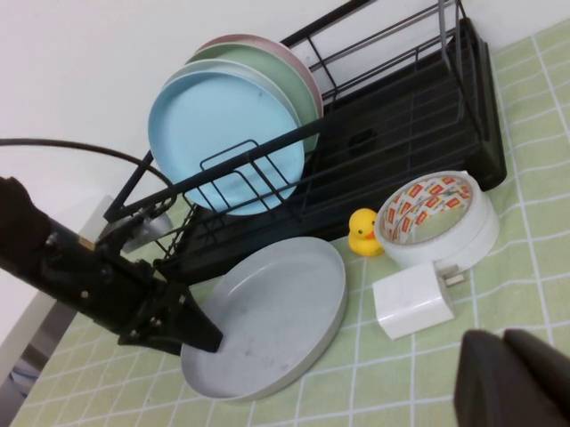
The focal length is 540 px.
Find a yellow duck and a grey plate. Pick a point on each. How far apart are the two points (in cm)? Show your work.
Yellow duck: at (362, 242), depth ≈ 48.2 cm
Grey plate: at (278, 307), depth ≈ 50.5 cm
Offset across the image ≈ 9.8 cm
Depth offset = 50.5 - 48.2 = 2.3 cm
Straight-line distance = √(offset across the image² + depth offset²) = √(9.8² + 2.3²) = 10.1 cm
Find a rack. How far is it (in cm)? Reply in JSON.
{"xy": [414, 116], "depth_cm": 58.2}
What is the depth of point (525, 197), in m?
0.424
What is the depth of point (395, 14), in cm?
64.9
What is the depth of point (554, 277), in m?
0.365
